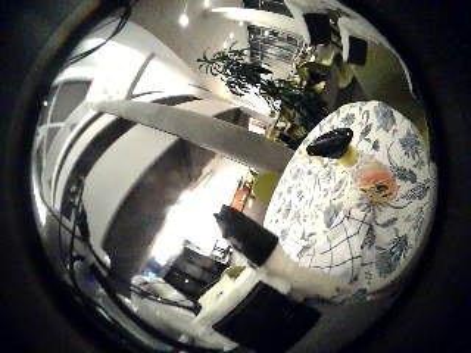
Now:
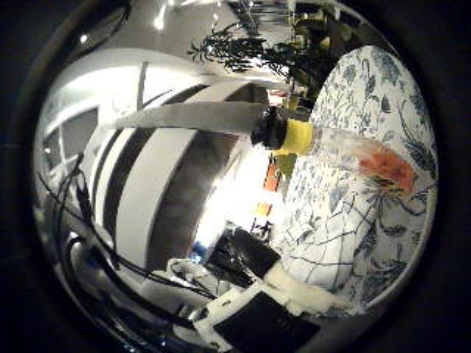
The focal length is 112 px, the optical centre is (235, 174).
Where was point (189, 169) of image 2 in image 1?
[160, 175]
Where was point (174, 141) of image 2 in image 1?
[152, 142]
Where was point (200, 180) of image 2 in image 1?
[169, 189]
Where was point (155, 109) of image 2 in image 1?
[145, 104]
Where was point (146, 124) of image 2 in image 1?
[129, 115]
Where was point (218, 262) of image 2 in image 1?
[172, 282]
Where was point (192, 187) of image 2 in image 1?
[159, 195]
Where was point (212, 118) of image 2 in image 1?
[198, 130]
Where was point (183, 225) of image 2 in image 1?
[141, 235]
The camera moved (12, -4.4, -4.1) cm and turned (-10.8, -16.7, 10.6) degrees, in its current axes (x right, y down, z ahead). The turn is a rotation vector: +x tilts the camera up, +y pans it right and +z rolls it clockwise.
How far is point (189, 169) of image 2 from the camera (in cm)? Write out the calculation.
Match in image 1: (160, 175)
Lens distortion: too large to triangulate
Depth: about 217.6 cm
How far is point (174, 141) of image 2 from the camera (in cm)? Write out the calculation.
Match in image 1: (152, 142)
Lens distortion: too large to triangulate
Depth: about 207.8 cm
